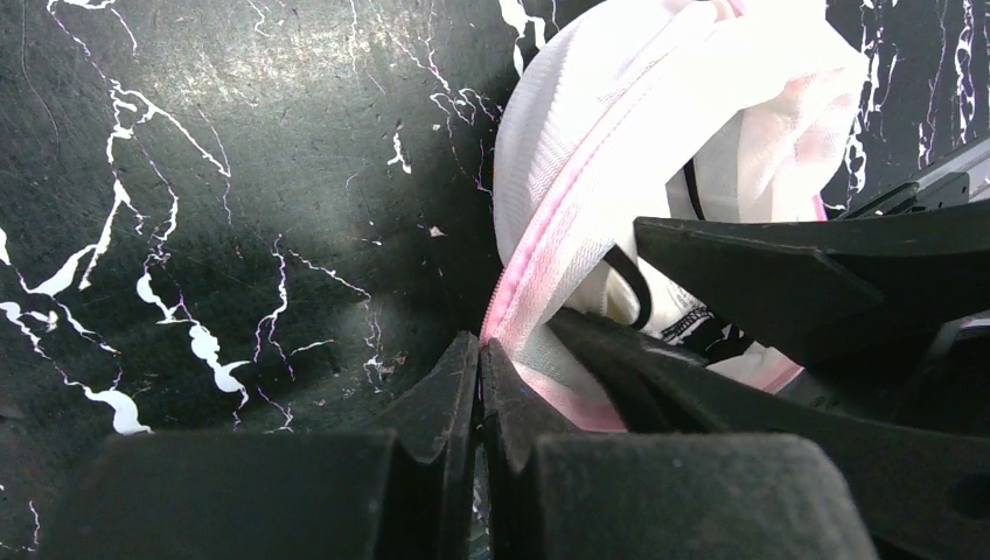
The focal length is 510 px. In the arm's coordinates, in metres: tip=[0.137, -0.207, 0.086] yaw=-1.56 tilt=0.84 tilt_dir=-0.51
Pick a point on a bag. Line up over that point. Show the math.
Bag: pixel (712, 84)
Spot straight below the gripper: (397, 300)
Error right in the picture ≈ 0.067 m
Error up in the picture ≈ 0.075 m
Picture right, in the arm's axes = (cos(yaw), sin(yaw)) = (cos(-1.56), sin(-1.56)) = (0.011, -1.000)
Picture up, in the arm's axes = (-sin(yaw), cos(yaw)) = (1.000, 0.011)
Move = error right × picture right + error up × picture up = 0.067 × (0.011, -1.000) + 0.075 × (1.000, 0.011) = (0.076, -0.066) m
Goal = tip + move = (0.137, -0.207) + (0.076, -0.066) = (0.213, -0.273) m
Distance to move = √(0.076² + (-0.066)²) = 0.101 m
Already lined up (within 0.02 m)? 0.101 ≥ 0.02, so no
